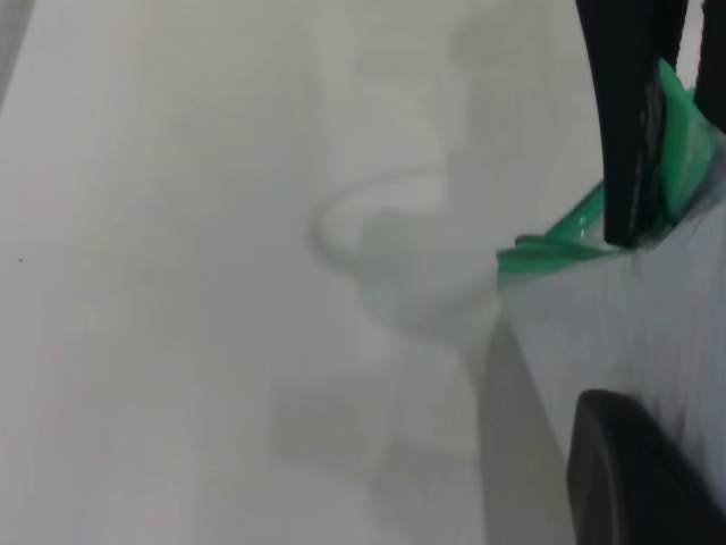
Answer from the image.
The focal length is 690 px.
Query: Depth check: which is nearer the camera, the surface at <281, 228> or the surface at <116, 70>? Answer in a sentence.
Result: The surface at <281, 228> is in front.
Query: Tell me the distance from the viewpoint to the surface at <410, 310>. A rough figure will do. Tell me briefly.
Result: 31cm.
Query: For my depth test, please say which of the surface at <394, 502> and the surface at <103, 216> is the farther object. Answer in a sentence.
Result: The surface at <103, 216> is deeper.
